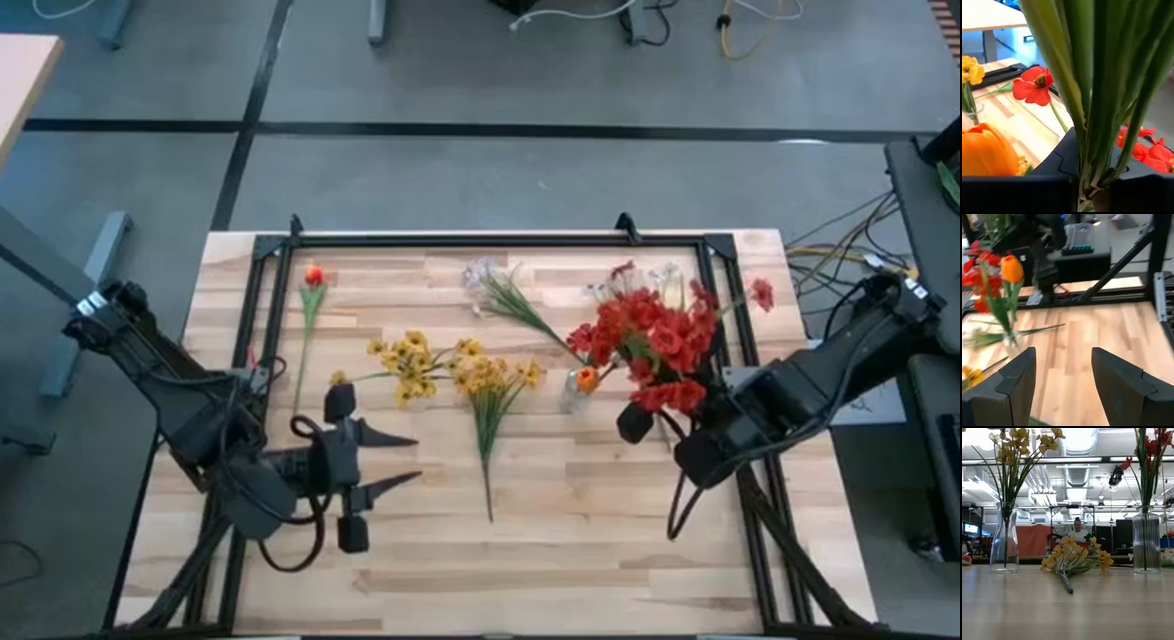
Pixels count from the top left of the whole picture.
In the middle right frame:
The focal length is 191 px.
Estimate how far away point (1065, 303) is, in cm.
71.2
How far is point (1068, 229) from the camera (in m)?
1.16
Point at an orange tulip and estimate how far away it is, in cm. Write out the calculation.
Pixel: (1011, 270)
Endpoints: (1012, 255), (1012, 282)
Span in the image = 282 − 255 = 27 px
Physical span ≈ 4.3 cm
Depth = focal length × physical span / span in the image = 191 × 4.3 / 27 = 30.4 cm
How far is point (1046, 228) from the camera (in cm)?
31.4
